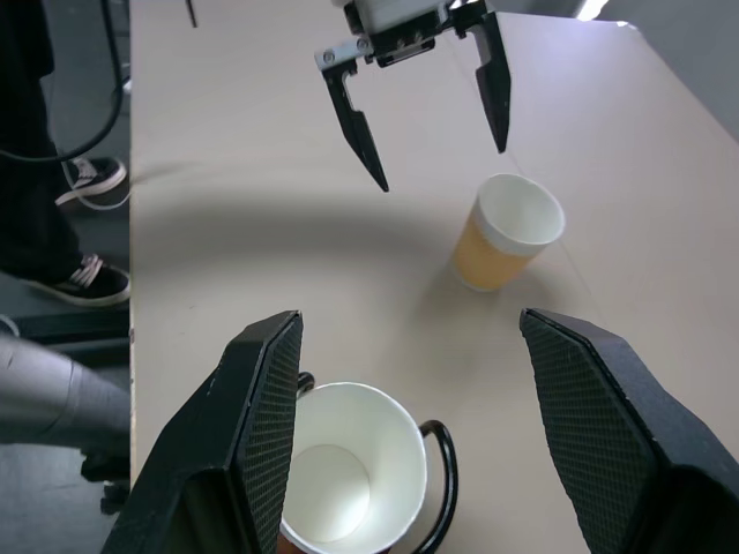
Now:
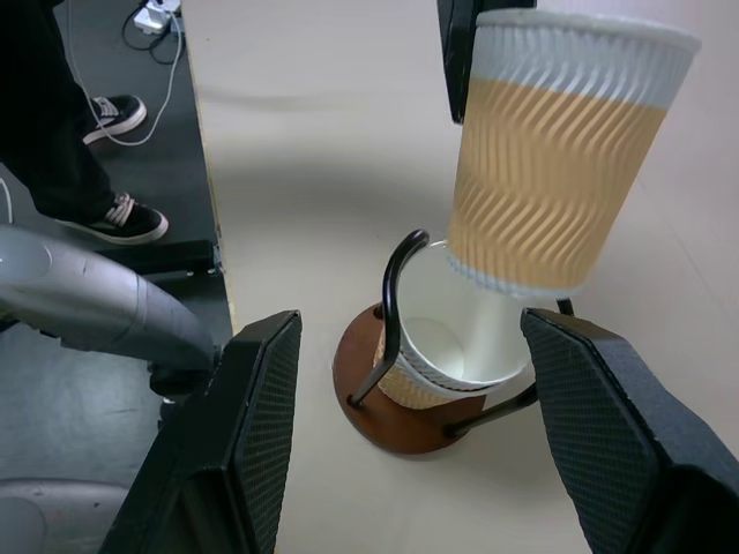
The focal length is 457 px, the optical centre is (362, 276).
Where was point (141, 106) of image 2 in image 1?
[121, 168]
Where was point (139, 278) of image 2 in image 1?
[74, 365]
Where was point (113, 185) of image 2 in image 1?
[82, 246]
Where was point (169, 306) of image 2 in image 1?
[105, 394]
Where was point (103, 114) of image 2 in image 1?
[80, 176]
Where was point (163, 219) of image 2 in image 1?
[129, 282]
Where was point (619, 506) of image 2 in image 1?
on the gripper
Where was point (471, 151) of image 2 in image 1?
moved
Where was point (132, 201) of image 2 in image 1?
[100, 262]
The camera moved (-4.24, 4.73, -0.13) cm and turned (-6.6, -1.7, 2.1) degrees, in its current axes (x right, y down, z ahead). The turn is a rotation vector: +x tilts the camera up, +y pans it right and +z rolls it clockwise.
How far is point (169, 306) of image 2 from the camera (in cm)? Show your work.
Match in image 1: (105, 394)
Lens distortion: small
With the camera's turn undone = (105, 394) rotated by (6.6, 1.7, -2.1) degrees = (132, 347)
Parallax in y = 347 − 306 = 41 px
Pixels from centre = 347 − 276 = 71 px
Depth = (focal length × move down − pixels from centre × move ahead) ÷ parallax = (457 × 4.73 − 71 × (-0.13)) ÷ 41 = (2161.61 − (-9.23)) ÷ 41 = 2170.84 ÷ 41 = 52.9 cm
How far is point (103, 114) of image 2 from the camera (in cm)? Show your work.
Match in image 1: (80, 176)
Lens distortion: small
With the camera's turn undone = (80, 176) rotated by (6.6, 1.7, -2.1) degrees = (86, 132)
Parallax in y = 132 − 114 = 18 px
Pixels from centre = 132 − 276 = -144 px
Depth = (focal length × move down − pixels from centre × move ahead) ÷ parallax = (457 × 4.73 − (-144) × (-0.13)) ÷ 18 = (2161.61 − 18.72) ÷ 18 = 2142.89 ÷ 18 = 119.0 cm
